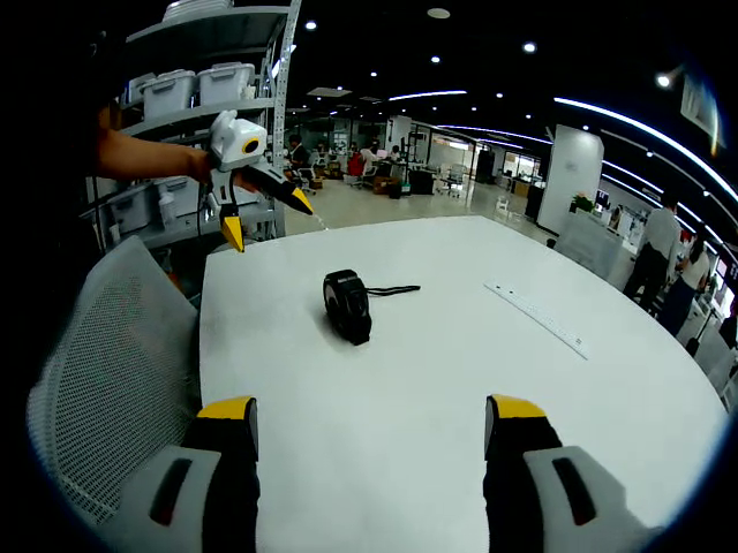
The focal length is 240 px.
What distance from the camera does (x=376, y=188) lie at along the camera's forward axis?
4719 millimetres

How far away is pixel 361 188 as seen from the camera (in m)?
5.263

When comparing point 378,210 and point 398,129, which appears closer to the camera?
point 378,210

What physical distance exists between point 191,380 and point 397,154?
574.0 cm

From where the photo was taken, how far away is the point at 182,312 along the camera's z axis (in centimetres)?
32.4

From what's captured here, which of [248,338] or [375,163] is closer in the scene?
[248,338]

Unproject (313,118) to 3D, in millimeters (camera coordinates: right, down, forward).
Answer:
(-1619, -4513, 5269)

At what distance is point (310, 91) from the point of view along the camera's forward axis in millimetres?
4318

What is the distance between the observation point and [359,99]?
16.520ft

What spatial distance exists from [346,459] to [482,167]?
6989 millimetres

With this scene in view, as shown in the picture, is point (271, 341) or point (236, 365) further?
point (271, 341)

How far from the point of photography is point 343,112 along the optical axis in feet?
17.639

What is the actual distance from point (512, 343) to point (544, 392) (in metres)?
0.109

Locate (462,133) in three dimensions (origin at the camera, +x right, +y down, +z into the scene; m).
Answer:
(2.449, -4.218, 5.428)

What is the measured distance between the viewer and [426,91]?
413.8cm

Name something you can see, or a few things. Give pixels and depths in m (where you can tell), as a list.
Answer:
- grey mesh chair (92, 380)
- tape measure (347, 304): 0.329 m

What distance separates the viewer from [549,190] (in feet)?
13.091

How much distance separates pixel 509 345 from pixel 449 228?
0.593 m
